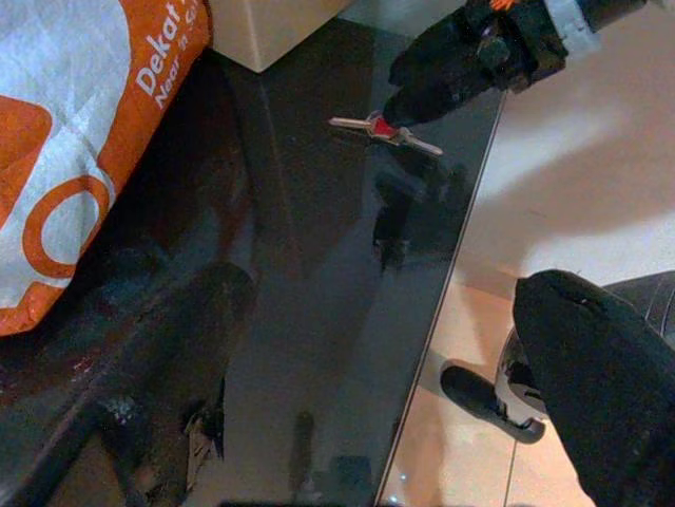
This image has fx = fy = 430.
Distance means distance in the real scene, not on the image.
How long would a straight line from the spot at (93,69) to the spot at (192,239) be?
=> About 11 cm, straight-line.
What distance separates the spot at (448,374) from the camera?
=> Its depth is about 79 cm.
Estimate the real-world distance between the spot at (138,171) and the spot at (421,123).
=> Roughly 20 cm in a straight line.
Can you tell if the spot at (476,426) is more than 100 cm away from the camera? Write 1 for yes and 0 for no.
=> 0
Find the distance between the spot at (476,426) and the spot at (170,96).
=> Around 71 cm, point to point.
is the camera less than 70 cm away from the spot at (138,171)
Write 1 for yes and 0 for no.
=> 1
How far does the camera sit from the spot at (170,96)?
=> Maybe 31 cm.
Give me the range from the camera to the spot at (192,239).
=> It's roughly 28 cm from the lens.
